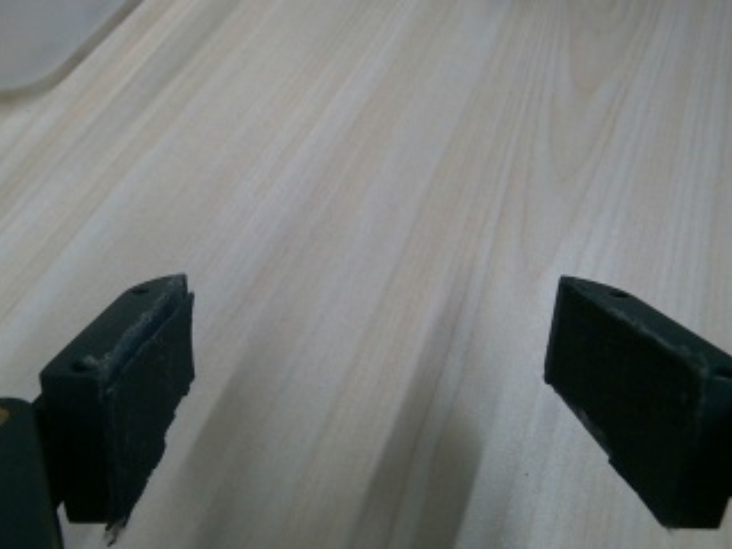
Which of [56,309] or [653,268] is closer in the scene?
[56,309]

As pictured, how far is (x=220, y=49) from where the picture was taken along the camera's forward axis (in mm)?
168

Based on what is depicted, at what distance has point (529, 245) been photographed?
149mm

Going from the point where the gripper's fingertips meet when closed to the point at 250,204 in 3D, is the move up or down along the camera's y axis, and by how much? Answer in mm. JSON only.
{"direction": "up", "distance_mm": 27}

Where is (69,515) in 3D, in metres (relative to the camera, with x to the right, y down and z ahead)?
(-0.040, 0.032, 0.063)

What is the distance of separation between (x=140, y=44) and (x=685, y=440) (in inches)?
7.20

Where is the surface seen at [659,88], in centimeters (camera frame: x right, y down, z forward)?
(10.9, -6.9, 19.2)

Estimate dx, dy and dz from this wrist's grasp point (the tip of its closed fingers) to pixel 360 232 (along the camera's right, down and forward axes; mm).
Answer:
(-3, -19, 30)

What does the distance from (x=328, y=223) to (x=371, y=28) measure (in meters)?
0.088

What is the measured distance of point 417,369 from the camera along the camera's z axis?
12.6cm

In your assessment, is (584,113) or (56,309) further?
(584,113)

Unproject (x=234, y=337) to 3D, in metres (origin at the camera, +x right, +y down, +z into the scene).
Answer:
(-0.033, 0.016, 0.122)

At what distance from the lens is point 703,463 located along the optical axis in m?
0.069

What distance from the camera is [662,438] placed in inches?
2.89

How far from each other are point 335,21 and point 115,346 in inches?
6.28

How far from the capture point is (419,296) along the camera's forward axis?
136mm

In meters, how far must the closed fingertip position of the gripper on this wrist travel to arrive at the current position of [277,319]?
0.028

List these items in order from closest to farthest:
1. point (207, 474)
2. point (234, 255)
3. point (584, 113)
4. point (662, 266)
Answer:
point (207, 474)
point (234, 255)
point (662, 266)
point (584, 113)

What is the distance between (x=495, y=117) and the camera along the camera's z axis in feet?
0.564

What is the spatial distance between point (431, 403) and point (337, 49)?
0.417 ft

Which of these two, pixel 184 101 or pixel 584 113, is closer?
pixel 184 101

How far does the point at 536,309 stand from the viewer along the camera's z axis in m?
0.140

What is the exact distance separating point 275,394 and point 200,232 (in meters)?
0.050

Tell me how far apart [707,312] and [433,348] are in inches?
3.24

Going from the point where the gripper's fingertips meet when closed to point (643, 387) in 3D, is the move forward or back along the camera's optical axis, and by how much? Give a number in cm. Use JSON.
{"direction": "back", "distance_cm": 3.7}

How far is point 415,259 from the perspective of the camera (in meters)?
0.141

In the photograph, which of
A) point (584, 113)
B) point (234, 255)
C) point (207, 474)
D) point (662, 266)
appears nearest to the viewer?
point (207, 474)
